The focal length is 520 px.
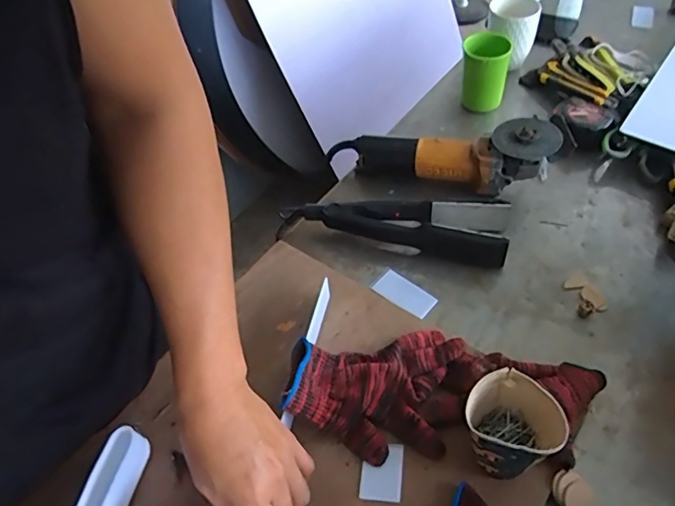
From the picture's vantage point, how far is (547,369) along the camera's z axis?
1.698 ft

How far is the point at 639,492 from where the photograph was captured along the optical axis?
47.3 cm

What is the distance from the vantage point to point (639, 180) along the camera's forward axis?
0.711m

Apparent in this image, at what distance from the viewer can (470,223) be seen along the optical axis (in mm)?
674

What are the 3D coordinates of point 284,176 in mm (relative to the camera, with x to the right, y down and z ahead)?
(-142, -211, 1458)

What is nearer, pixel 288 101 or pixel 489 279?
pixel 489 279

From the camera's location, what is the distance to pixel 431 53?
5.952 ft

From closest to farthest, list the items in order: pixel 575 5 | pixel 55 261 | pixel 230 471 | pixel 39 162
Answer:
pixel 39 162, pixel 55 261, pixel 230 471, pixel 575 5

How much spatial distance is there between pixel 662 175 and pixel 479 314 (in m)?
0.338

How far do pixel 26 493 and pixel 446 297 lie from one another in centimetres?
48.8

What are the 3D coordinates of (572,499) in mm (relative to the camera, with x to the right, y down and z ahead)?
(217, 228, 459)

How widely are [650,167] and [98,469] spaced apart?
2.494 ft

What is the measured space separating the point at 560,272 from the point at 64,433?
1.872ft

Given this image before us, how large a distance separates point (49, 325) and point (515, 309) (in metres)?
0.477

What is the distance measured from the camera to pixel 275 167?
1455 millimetres

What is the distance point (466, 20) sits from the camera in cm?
230.0

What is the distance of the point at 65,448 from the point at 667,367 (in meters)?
0.630

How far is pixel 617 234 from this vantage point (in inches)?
26.19

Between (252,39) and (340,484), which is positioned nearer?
(340,484)

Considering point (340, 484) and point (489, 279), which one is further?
point (489, 279)

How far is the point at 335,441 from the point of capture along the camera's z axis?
517 millimetres

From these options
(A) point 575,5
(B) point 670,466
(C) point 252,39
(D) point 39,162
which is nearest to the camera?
(D) point 39,162

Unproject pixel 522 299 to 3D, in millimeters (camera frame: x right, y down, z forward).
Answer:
(228, 57, 617)
